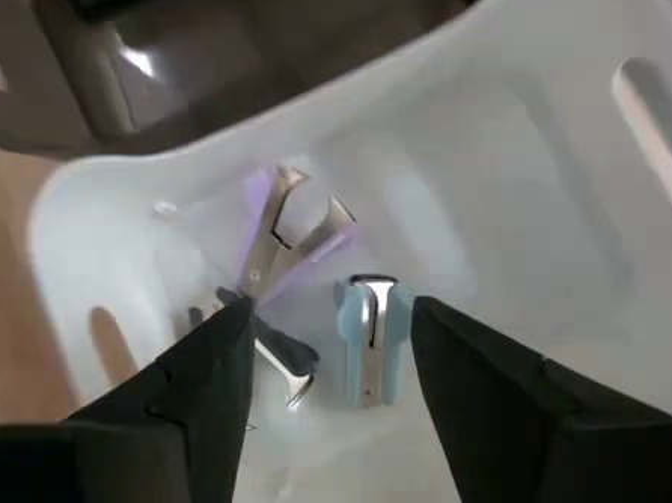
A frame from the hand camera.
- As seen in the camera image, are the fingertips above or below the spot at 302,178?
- In the camera image, the fingertips are below the spot at 302,178.
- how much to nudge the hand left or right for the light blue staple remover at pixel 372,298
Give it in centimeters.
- About 1.9 cm right, I think.
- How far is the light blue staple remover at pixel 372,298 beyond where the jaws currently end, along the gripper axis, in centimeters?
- Still 6.8 cm.
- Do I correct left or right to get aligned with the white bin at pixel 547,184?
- Hmm, right.
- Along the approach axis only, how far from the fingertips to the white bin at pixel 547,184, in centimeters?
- Estimated 10.6 cm.
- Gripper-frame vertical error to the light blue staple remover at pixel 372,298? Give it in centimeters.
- It's 3.2 cm down.
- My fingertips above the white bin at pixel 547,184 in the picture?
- No.
